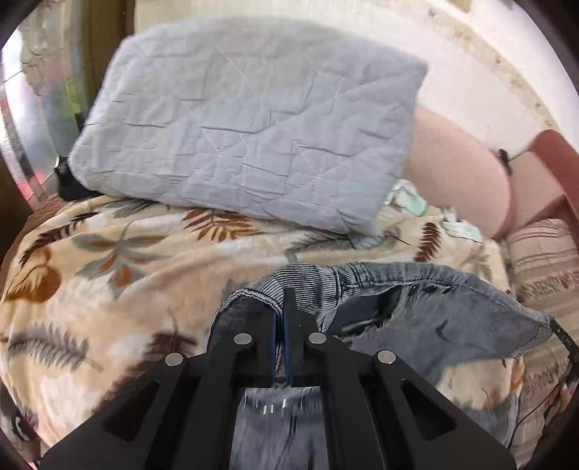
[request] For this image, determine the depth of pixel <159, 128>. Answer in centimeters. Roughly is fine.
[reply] The camera sees pixel <159, 128> at a depth of 27 cm.
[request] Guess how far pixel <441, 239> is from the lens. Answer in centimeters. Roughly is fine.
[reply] Pixel <441, 239> has a depth from the camera of 43 cm.
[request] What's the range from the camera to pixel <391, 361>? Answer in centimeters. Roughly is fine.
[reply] Pixel <391, 361> is at a depth of 6 cm.
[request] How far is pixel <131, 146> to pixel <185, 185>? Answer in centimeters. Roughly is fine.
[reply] In the real scene, pixel <131, 146> and pixel <185, 185> are separated by 12 cm, point to point.
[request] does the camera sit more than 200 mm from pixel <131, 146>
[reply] yes
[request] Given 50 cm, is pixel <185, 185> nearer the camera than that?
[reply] yes
